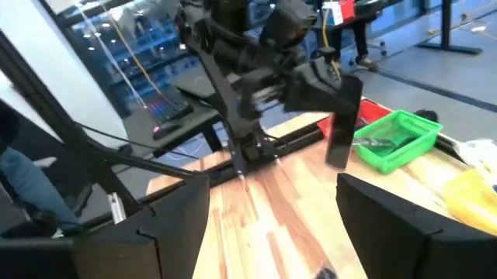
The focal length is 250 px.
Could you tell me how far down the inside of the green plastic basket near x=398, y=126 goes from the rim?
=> About 0.051 m
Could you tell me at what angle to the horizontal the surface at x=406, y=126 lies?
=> About 78 degrees
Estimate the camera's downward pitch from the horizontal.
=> About 29 degrees
